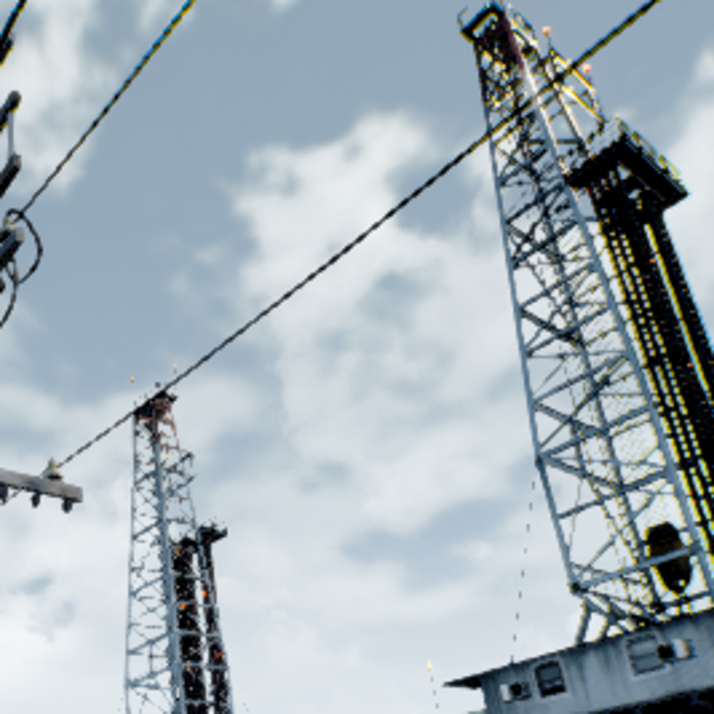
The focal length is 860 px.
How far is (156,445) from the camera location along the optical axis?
5709 centimetres

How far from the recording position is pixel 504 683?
24.3 m

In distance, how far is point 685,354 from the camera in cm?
3330

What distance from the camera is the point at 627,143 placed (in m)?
33.6

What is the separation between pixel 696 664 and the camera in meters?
21.4

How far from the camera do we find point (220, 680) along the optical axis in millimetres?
50625

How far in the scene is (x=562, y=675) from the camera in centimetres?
2335

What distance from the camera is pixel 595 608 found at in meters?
27.5
